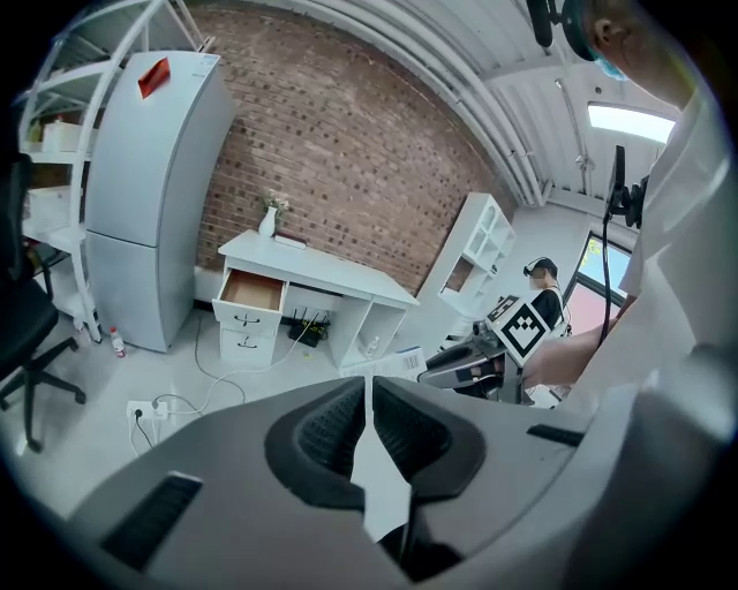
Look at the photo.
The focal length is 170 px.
Distance of the spot at 355,372 relative to the spot at 359,179 (m)? 1.54 m
Find the depth of the spot at 359,179. Report lengths in m. 1.33 m
Need depth of the spot at 474,304 from the camera. Report lengths in m. 2.47 m
